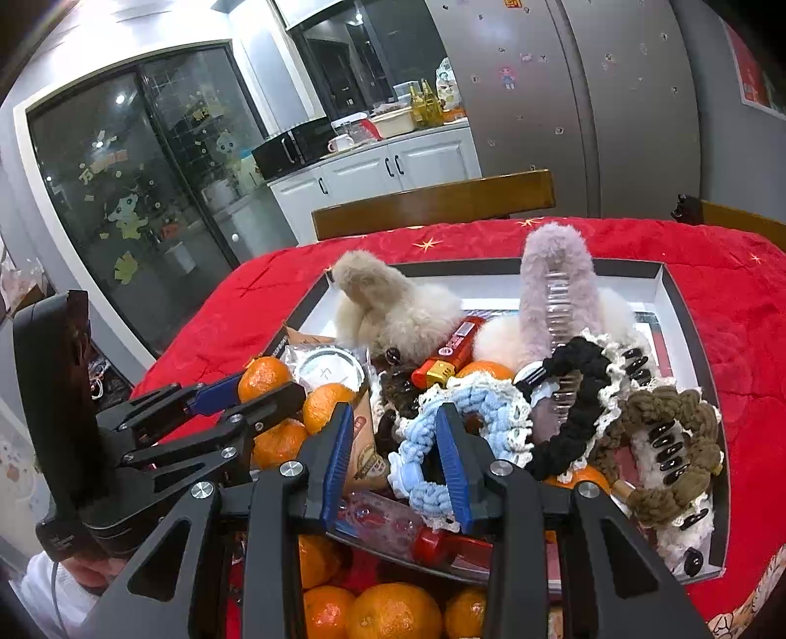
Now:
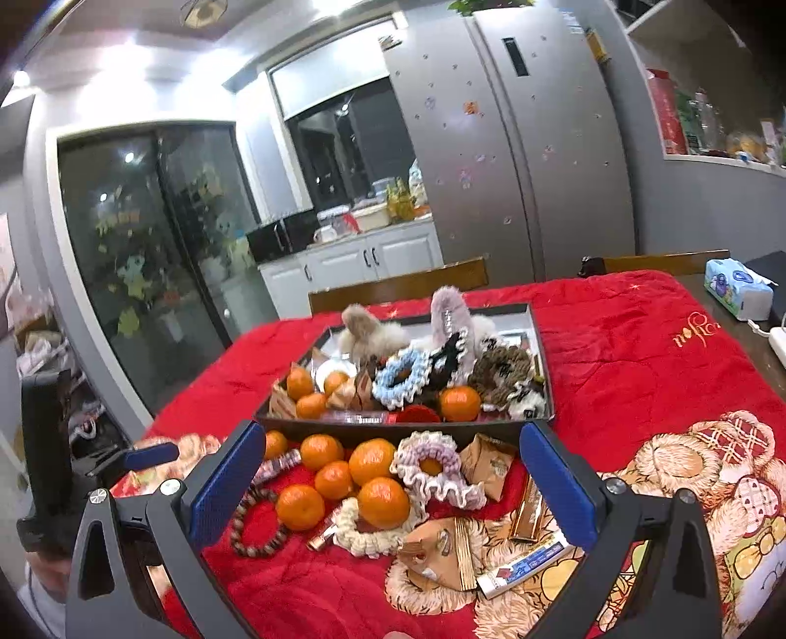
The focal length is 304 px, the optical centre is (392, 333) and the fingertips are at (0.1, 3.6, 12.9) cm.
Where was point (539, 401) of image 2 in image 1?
[707, 525]
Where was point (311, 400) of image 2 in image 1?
[277, 449]
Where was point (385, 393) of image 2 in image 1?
[421, 493]
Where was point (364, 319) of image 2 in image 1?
[376, 281]
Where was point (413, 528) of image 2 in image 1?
out of view
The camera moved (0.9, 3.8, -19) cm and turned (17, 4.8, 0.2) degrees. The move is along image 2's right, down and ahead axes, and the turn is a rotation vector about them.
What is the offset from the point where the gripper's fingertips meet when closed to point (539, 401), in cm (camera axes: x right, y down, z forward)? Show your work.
Match in image 1: (707, 525)
Lens distortion: too large to triangulate
Depth by eye ≈ 22.3 cm
Right of the camera ≈ 12.0 cm
Down from the camera ≈ 5.5 cm
Offset = (right, down, depth) - fingertips = (12.0, 5.5, 22.3) - (0.1, 3.6, 12.9) = (11.9, 1.9, 9.4) cm
Between the fingers? no
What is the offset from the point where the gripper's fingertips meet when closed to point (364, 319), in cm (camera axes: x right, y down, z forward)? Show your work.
Match in image 1: (376, 281)
Lens distortion: small
Without the rotation = (376, 281) rotated by (-17, -4.8, -0.2) degrees = (350, 372)
Disparity in y = 372 - 319 = 53 px
Pixels from centre = 372 - 333 = 39 px
Depth = (focal length × move down - pixels from centre × move ahead) / disparity = (304 × 3.8 - 39 × (-19)) / 53 = (1155.2 - (-741)) / 53 = 1896.2 / 53 = 35.8 cm
Right of the camera = (x - centre x) × depth / focal length = (364 - 392) × 35.8 / 304 = -3.3 cm
Down from the camera = (y - centre y) × depth / focal length = (319 - 333) × 35.8 / 304 = -1.6 cm
Offset = (right, down, depth) - fingertips = (-3.3, -1.6, 35.8) - (0.1, 3.6, 12.9) = (-3.4, -5.2, 22.9) cm
Between the fingers? no
